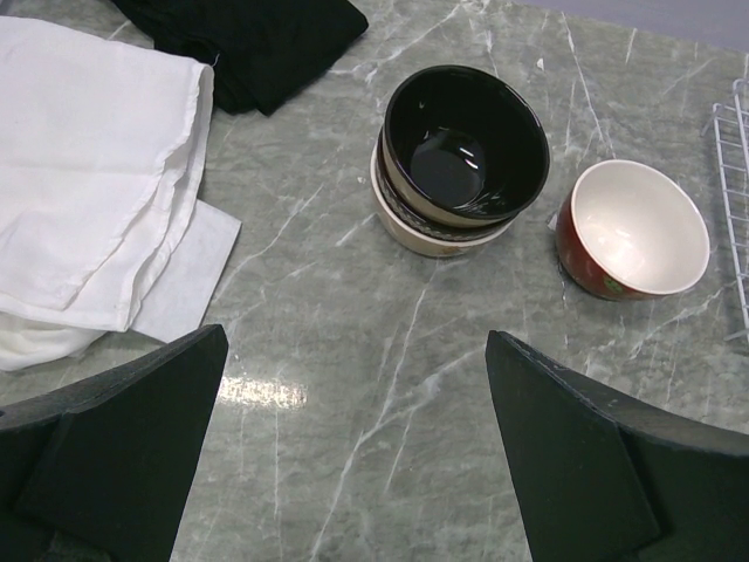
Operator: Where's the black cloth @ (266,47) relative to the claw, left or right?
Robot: Left
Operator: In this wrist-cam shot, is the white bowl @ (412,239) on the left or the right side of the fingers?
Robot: Right
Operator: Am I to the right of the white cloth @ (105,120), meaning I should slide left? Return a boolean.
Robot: True
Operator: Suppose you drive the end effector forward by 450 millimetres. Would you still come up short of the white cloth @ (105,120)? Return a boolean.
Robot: False
